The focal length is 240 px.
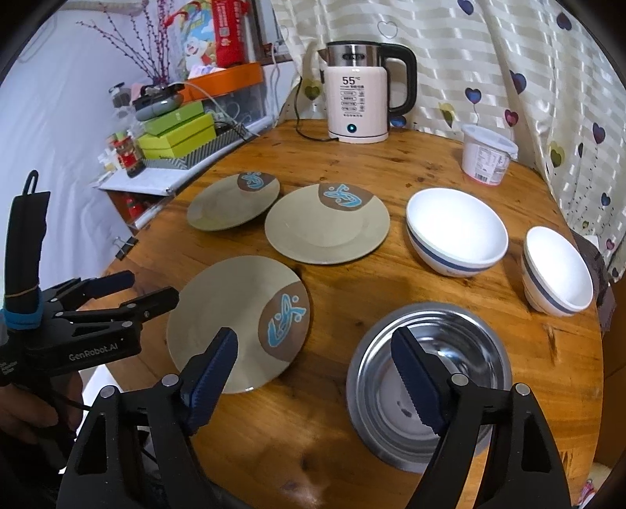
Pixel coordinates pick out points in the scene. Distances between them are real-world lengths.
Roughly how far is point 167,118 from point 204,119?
103 millimetres

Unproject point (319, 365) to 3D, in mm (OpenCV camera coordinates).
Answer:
(6, 84, 193)

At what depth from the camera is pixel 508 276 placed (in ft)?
0.719

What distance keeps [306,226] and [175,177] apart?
0.411m

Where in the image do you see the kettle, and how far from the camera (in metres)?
[366, 94], 0.387 metres

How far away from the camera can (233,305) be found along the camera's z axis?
0.774 feet

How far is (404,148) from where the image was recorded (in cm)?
44.9

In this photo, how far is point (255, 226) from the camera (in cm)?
31.9

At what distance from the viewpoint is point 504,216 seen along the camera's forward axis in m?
0.286

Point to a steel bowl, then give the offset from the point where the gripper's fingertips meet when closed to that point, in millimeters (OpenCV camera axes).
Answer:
(393, 399), offset (62, 68, 31)

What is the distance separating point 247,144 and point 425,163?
427 mm

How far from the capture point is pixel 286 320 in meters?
0.213

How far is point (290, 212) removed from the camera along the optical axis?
0.307 meters

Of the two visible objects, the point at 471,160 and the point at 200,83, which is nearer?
the point at 471,160

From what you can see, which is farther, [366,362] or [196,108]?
[196,108]

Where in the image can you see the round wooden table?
[391, 165]

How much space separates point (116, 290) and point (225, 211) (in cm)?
20.2

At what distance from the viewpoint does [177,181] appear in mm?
480

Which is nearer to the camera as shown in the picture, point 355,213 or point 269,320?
point 269,320

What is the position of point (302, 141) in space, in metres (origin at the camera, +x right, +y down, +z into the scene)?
(-0.023, -0.290, 0.508)
